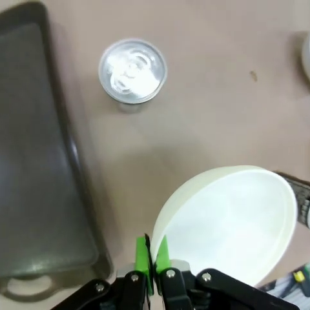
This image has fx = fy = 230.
[request] How far off is the point at (256, 13) from the tray located at (2, 162)?
[reply] Going straight from the tray located at (2, 162) to the point at (256, 13) covers 16.7 in.
[request] Please determine how far apart the point at (21, 60) and the dark can located at (302, 199) are.
[reply] The straight-line distance between the point at (21, 60) and the dark can located at (302, 199) is 15.1 in.
[request] Between the point at (49, 290) and the point at (150, 75), how far is it?
[reply] The estimated distance from the point at (49, 290) to the point at (150, 75) is 12.2 in.
[request] what depth is the tray located at (2, 162) at
[reply] The tray located at (2, 162) is at a depth of 10.3 in.
